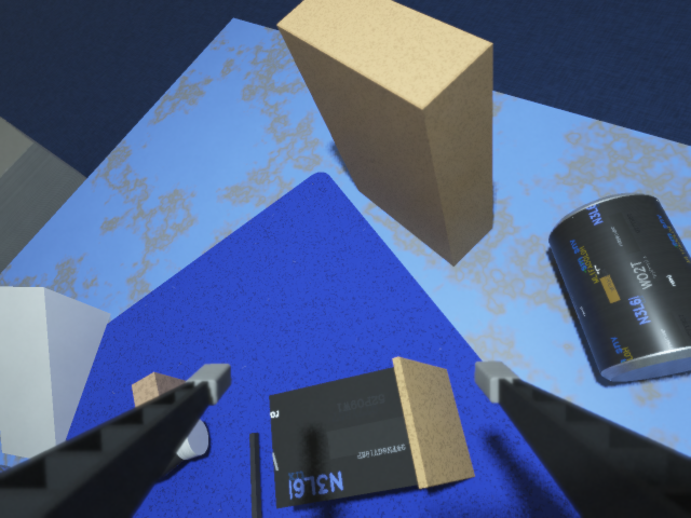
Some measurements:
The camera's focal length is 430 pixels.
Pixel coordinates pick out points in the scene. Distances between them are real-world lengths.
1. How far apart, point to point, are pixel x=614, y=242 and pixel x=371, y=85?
roughly 181 millimeters
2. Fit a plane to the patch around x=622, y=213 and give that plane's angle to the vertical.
roughly 89 degrees
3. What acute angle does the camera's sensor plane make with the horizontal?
roughly 31 degrees
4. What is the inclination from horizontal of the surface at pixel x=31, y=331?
roughly 28 degrees
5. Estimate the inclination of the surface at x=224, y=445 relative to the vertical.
roughly 90 degrees
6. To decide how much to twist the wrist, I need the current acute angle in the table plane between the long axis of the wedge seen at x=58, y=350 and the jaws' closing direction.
roughly 82 degrees
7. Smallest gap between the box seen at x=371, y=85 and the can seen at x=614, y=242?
roughly 48 millimeters
